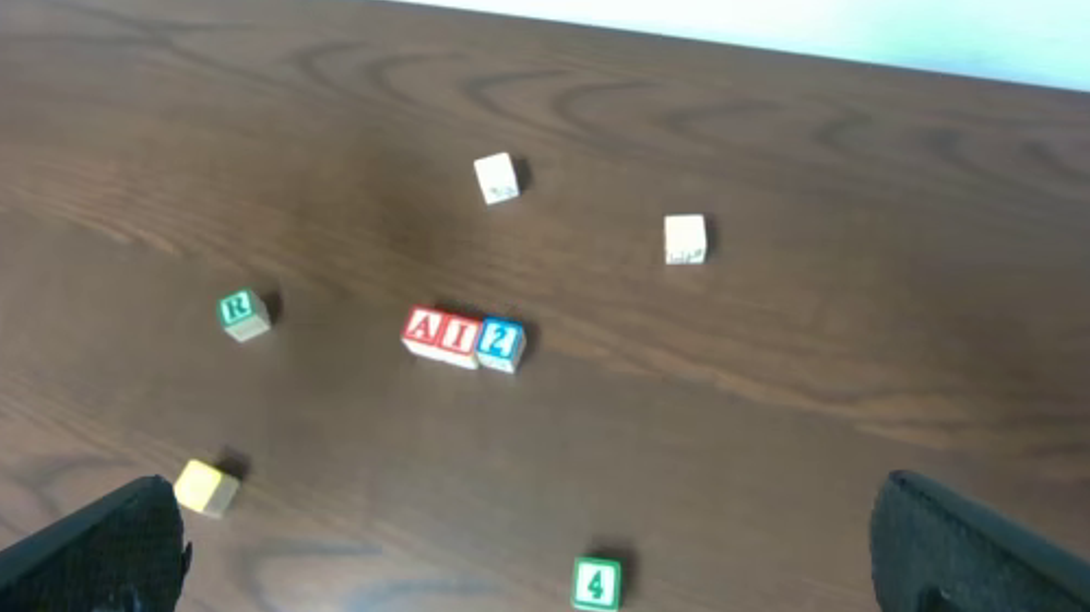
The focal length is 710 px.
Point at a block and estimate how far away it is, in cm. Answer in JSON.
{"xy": [204, 490], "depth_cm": 52.4}
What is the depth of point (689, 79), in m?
0.676
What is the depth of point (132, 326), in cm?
63.4
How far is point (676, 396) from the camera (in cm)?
53.8
